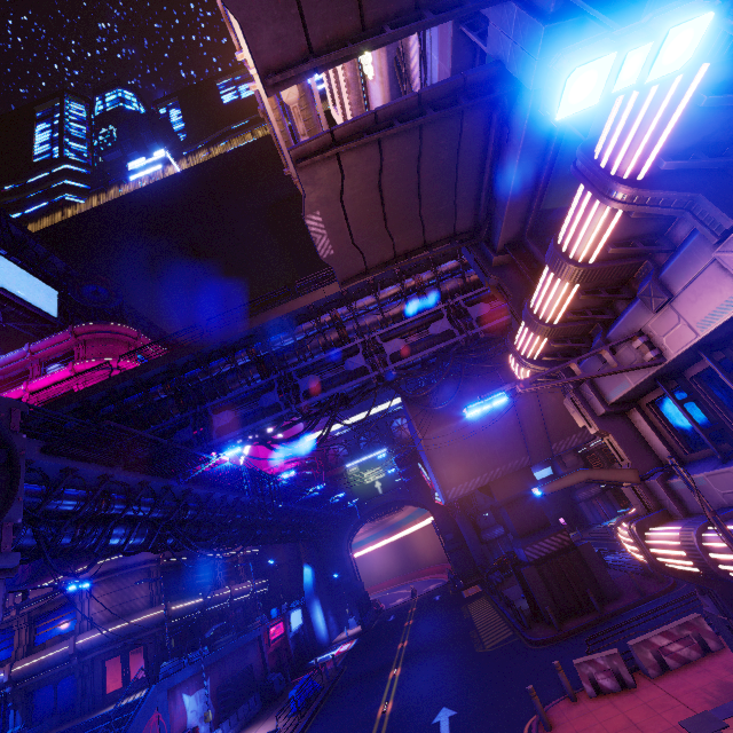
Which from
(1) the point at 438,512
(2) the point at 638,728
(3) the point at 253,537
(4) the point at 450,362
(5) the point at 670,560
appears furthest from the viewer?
(1) the point at 438,512

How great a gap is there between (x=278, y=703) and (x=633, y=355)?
32536 millimetres

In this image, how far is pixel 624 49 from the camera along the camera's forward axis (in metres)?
1.54

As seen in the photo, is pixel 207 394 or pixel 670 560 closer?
pixel 670 560

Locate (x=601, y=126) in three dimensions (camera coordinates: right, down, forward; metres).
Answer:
(3.28, -3.34, 5.11)

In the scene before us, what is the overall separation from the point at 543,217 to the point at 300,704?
28752 millimetres

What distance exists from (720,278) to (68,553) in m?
19.7

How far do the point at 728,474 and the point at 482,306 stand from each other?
594 inches

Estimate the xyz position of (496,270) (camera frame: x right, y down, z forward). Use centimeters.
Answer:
(358, -264, 1010)

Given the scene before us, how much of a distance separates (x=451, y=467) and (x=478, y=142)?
18.0 meters

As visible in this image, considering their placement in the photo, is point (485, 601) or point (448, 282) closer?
point (448, 282)

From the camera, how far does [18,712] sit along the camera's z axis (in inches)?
988

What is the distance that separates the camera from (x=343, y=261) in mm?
9289

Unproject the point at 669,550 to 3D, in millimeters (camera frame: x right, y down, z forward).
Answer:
(5266, 3196, 6371)

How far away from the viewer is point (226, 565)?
41.8 metres

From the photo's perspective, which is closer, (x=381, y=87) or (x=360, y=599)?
(x=381, y=87)

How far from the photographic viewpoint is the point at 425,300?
20891 mm

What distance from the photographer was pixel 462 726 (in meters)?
13.6

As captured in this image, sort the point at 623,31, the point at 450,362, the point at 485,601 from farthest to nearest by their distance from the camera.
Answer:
the point at 485,601 > the point at 450,362 > the point at 623,31

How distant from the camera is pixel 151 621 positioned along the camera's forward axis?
2777 cm

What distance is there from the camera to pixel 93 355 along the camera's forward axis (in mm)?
37438

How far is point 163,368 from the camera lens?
64.2ft

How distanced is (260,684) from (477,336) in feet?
98.4
